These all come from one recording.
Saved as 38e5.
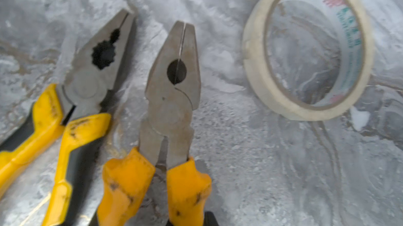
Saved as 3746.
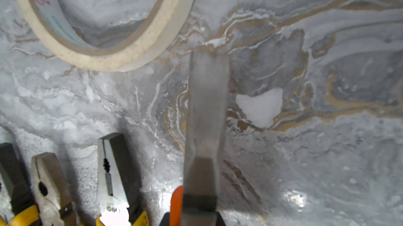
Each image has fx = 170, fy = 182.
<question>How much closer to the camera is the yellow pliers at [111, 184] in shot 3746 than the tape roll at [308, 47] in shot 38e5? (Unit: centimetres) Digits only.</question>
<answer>3.9</answer>
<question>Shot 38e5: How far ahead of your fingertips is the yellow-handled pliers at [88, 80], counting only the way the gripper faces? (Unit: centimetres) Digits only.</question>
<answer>2.7</answer>
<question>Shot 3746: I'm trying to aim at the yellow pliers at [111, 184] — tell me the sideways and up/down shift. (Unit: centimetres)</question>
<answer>left by 4.8, then up by 1.5</answer>
